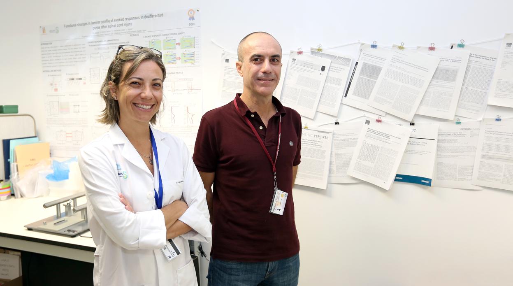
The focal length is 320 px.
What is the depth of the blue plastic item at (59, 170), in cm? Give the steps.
Endpoints: (46, 178), (76, 158)
Physical span ≈ 27.0 cm
Apparent span = √((76 − 46)² + (178 − 158)²) = 36 px
Distance = focal length × physical span ÷ apparent span = 320 × 27.0 ÷ 36 = 240.0 cm
